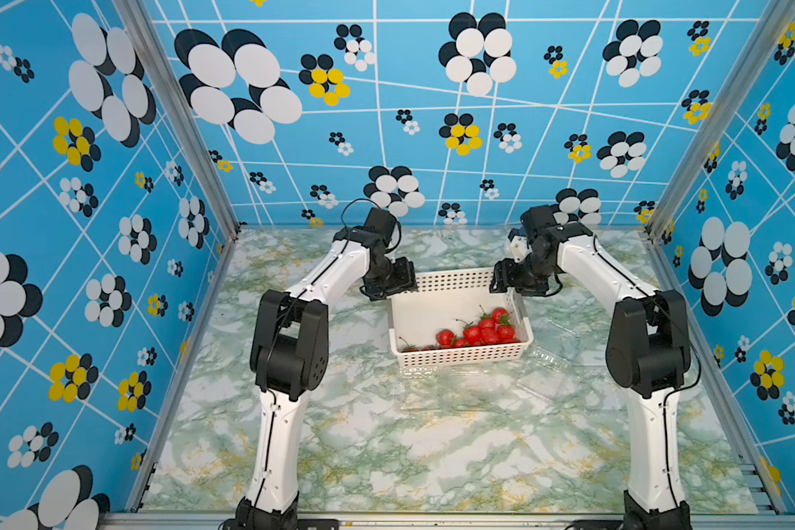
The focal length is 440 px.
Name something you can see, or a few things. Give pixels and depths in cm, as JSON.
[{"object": "red strawberry", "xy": [505, 334], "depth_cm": 98.5}]
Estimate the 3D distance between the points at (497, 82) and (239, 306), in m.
0.789
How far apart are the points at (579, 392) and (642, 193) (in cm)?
57.9
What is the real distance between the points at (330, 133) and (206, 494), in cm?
79.2
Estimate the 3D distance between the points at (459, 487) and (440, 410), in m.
0.146
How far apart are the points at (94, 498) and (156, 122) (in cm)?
72.0
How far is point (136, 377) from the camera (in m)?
0.872
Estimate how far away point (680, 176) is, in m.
1.101
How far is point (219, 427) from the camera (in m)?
0.884
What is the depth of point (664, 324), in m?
0.628
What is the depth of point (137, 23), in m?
0.820
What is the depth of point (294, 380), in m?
0.593
